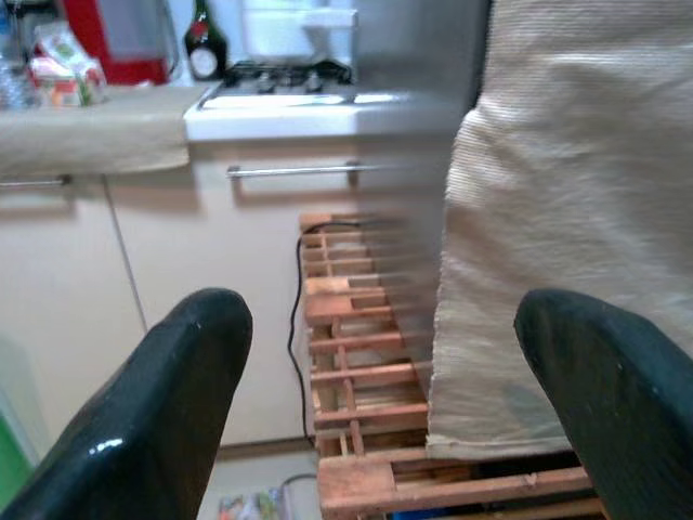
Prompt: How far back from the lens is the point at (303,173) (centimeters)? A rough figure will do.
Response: roughly 72cm

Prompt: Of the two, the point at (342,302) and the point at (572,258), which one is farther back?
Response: the point at (342,302)

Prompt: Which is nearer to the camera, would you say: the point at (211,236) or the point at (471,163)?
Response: the point at (471,163)

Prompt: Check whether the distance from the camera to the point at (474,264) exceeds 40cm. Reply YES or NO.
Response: NO

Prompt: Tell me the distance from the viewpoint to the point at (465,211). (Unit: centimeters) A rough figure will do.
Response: roughly 24cm

